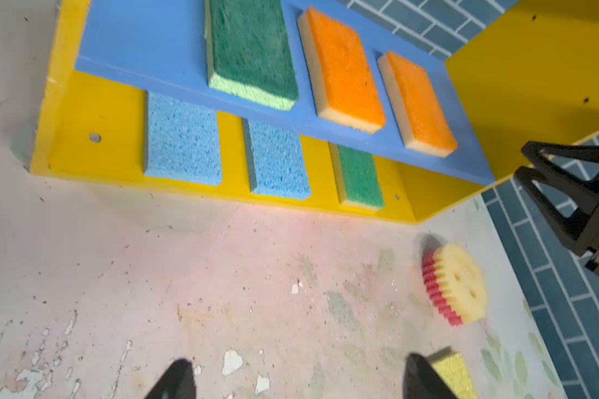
> From the camera's view, does the light blue sponge located at (183, 152) sit left or right of the gripper?
left
> Answer farther or closer: relative to the camera, which way must the small green sponge located at (351, 163) move to reach the blue board located at (143, 47)?
closer
> right or left: to end up in the horizontal centre of the frame, which way does the blue board located at (143, 47) move?
right
> Looking at the frame, which way is the green scouring sponge located at (245, 33) from the light blue sponge located at (183, 152), up or down?
up
> As the camera sees it, how much left or right, up or down, and forward or back does the small green sponge located at (351, 163) need to travel to get to the green scouring sponge located at (245, 33)? No need to be exact.
left 5 inches, then up 4 inches, then back 9 inches
> Take the blue board located at (143, 47) as the reference point: in the frame, is the small green sponge located at (351, 163) up or down from it?
down
> Would the fingertips stop short of being level with the light blue sponge located at (183, 152) if the gripper moved 5 inches the way it points? (yes/no)
yes
